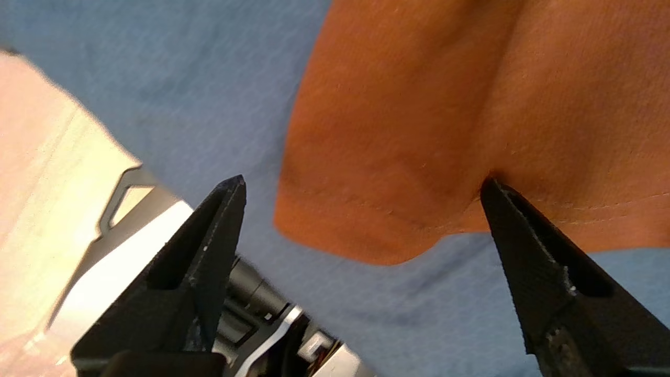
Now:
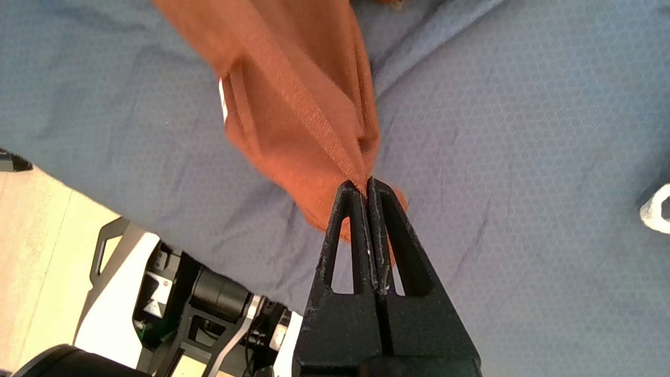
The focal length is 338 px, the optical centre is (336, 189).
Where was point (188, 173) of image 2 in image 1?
[472, 279]
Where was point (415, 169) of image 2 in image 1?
out of view
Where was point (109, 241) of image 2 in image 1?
[132, 189]
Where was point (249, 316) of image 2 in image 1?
[287, 321]
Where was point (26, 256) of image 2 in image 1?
[12, 161]
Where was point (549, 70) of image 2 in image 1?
out of view
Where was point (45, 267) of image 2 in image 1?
[34, 180]
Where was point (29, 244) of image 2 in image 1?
[18, 148]
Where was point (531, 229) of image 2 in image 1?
out of view
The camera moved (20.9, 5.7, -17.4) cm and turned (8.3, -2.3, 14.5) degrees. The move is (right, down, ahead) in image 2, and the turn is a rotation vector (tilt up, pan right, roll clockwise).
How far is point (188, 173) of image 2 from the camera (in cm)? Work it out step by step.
Same point in image 1: (472, 279)
Lens distortion: small
Without the rotation = (472, 279) rotated by (-8.3, 2.3, -14.5) degrees = (520, 294)
Shift in x = 520 - 188 = 332 px
Pixels from centre = 520 - 336 = 184 px
Depth = (focal length × move right - pixels from centre × move ahead) / shift = (338 × 20.9 - 184 × (-17.4)) / 332 = (7064.2 - (-3201.6)) / 332 = 10265.8 / 332 = 30.9 cm
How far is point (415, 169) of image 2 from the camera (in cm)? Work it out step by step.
Same point in image 1: out of view, so can't triangulate
Depth by eye ≈ 27.9 cm
